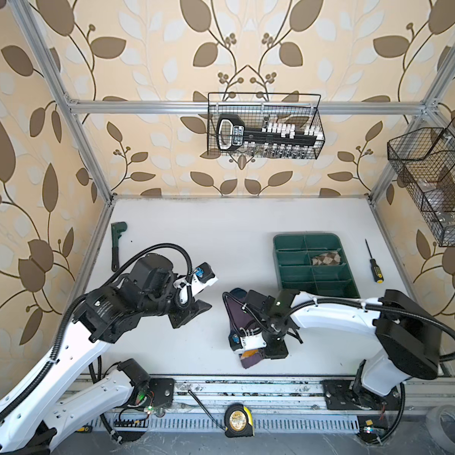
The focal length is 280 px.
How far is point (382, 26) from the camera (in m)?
0.768
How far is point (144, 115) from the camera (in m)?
0.973
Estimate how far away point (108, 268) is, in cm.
100.2
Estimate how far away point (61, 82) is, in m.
0.888
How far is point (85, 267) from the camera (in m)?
1.060
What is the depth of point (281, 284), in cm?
87.0
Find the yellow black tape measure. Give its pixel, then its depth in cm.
(238, 418), 68.9 cm
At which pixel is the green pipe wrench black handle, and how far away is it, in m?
(116, 227), 1.101 m
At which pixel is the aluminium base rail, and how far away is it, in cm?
(202, 404), 73.5 cm
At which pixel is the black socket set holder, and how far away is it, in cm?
(272, 140), 84.6 cm
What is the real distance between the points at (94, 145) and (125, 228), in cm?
33.8
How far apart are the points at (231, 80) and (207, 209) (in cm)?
51.6
